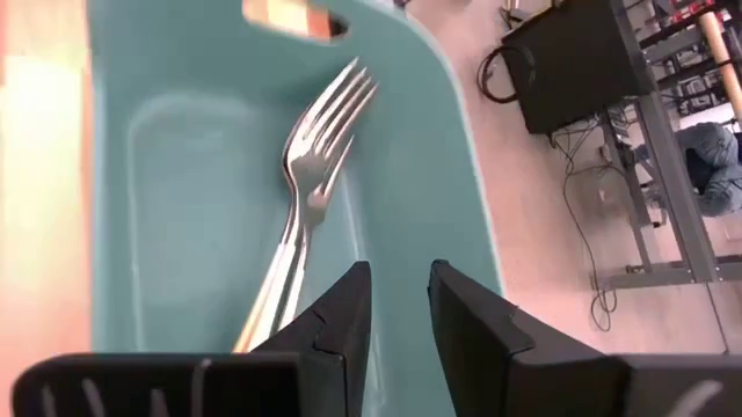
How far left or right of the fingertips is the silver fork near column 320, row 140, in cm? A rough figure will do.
left 4 cm
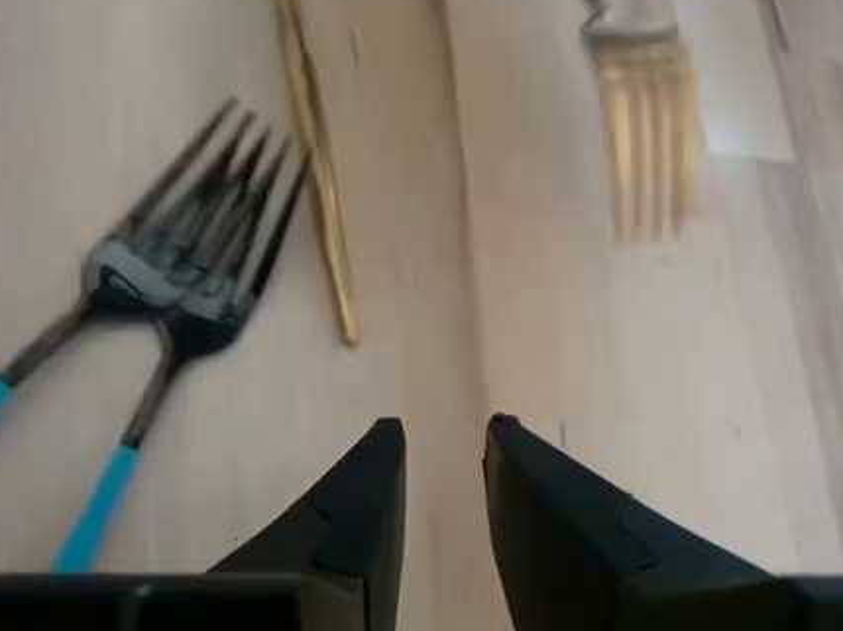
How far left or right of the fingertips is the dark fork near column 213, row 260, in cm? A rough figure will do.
left 5 cm
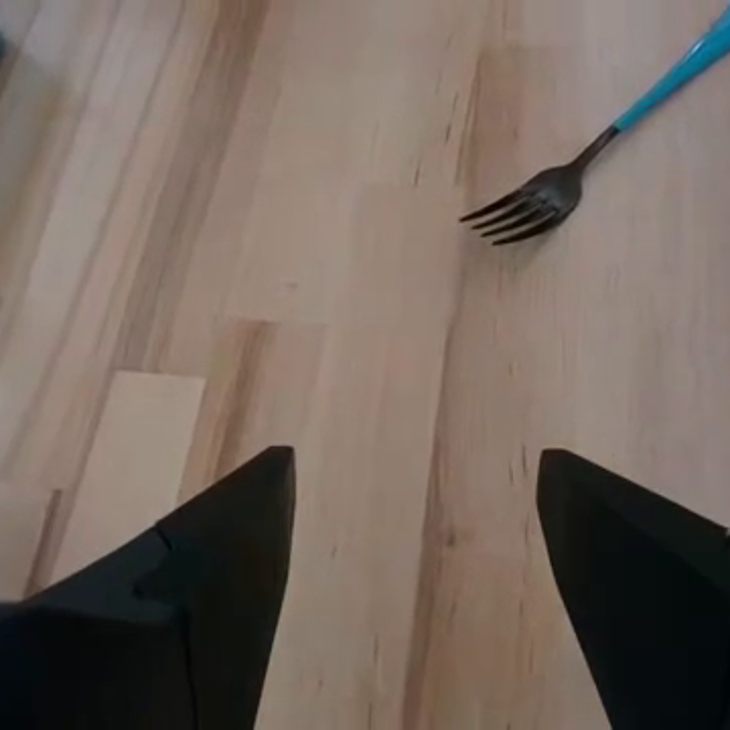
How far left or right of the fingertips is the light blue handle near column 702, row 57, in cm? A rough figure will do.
right 12 cm
